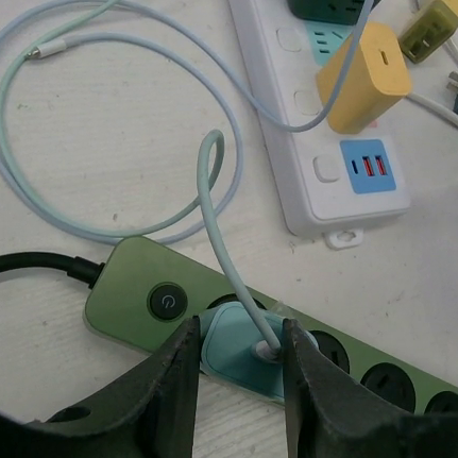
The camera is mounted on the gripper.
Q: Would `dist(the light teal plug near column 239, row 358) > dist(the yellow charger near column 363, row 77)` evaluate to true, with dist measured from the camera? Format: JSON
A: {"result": "no"}
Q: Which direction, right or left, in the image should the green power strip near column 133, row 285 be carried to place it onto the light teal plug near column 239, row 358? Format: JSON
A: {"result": "right"}
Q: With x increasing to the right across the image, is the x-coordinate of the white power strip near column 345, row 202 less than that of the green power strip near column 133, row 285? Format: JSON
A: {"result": "no"}
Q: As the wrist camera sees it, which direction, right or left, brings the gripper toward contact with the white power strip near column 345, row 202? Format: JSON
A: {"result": "right"}
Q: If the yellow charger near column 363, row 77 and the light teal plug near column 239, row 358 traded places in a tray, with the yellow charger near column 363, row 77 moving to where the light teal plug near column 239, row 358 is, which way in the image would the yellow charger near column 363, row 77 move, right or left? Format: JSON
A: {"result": "left"}
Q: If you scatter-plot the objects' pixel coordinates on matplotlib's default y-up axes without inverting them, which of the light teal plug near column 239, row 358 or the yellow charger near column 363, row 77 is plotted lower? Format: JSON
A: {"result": "the yellow charger"}
